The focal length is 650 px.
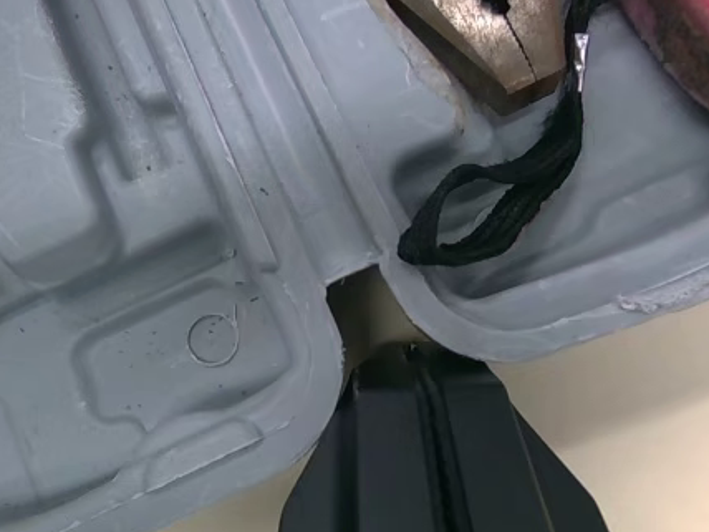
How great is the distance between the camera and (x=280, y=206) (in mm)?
87

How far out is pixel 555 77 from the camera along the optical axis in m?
0.094

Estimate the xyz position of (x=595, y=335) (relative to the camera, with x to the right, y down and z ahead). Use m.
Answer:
(0.029, 0.009, 0.079)

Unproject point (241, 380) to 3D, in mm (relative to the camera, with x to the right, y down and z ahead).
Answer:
(-17, 17, 96)

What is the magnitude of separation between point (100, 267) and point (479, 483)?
0.208 ft

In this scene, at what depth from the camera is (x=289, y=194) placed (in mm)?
86

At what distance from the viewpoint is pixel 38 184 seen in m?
0.092

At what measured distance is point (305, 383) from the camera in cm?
7.9

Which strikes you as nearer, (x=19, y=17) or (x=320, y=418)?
(x=320, y=418)

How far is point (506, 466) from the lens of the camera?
0.213 feet

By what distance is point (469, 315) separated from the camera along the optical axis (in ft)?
0.269

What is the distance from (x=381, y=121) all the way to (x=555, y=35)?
2.9 centimetres

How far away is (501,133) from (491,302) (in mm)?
29

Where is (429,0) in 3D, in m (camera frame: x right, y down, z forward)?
(0.011, -0.038, 0.096)

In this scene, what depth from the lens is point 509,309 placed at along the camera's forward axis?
0.269ft

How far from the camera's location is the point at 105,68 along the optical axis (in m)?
0.100

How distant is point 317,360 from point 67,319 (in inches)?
1.78

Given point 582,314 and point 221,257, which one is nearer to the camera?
point 582,314
